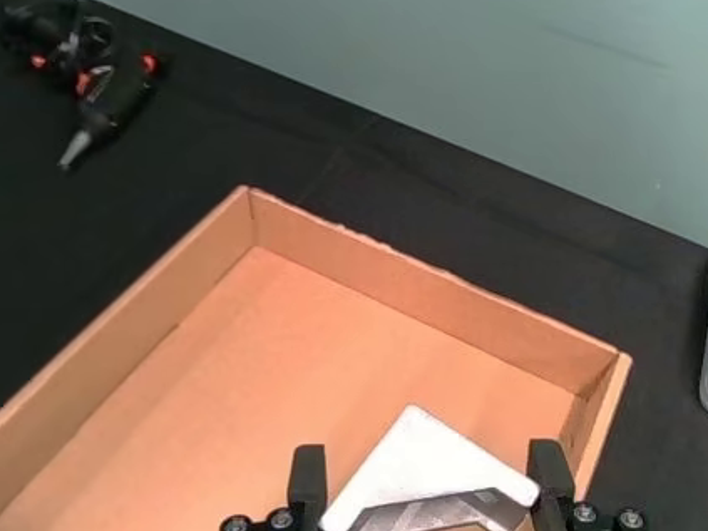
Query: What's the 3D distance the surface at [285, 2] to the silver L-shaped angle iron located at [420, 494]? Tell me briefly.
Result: roughly 30 in
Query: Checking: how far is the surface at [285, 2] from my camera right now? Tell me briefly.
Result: Roughly 31 in.
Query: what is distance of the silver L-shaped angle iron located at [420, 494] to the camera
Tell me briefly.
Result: The camera is 6 in from the silver L-shaped angle iron located at [420, 494].
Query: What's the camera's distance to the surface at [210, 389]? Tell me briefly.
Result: Approximately 12 in.
